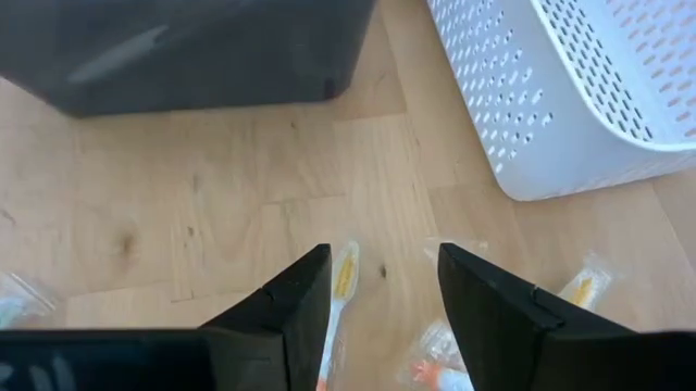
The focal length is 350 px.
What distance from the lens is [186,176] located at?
188mm

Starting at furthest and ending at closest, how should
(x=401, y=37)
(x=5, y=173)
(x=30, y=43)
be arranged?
(x=401, y=37) > (x=5, y=173) > (x=30, y=43)

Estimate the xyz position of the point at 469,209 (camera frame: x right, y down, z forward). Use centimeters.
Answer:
(6.6, 0.7, 19.4)

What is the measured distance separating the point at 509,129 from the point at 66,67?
207 millimetres

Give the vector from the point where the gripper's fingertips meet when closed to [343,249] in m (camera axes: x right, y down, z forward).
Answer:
(-0.014, 0.008, 0.072)

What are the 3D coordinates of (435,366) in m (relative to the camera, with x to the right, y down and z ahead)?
(0.040, 0.080, 0.164)

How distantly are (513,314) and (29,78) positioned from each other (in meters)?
0.214

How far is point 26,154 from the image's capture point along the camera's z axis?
0.185 meters

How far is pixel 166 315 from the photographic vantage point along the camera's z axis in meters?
0.163

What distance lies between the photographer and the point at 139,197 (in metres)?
0.182

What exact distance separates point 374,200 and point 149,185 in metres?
0.120

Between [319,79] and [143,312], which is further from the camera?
[319,79]

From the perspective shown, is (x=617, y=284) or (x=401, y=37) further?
(x=401, y=37)

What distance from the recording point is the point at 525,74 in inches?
5.96

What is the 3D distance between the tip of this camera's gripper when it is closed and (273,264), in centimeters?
8.4

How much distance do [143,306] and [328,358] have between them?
91 millimetres

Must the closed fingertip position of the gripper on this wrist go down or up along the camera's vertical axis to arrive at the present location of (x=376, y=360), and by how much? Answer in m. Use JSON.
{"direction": "down", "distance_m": 0.058}

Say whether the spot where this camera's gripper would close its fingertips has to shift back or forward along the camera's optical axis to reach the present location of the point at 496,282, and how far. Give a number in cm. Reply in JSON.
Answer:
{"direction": "back", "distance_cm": 3.3}

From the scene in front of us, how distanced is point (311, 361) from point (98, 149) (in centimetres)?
18.1

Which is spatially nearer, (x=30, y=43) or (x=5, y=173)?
(x=30, y=43)

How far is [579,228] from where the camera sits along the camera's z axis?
0.642ft

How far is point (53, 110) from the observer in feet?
0.642

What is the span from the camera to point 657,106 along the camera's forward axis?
0.223 metres

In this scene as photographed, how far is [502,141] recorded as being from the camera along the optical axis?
182 mm

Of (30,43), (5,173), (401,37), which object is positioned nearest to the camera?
(30,43)

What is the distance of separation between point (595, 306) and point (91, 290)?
0.250 m

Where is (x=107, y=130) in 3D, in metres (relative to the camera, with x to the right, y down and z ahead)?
(-0.135, -0.037, 0.194)
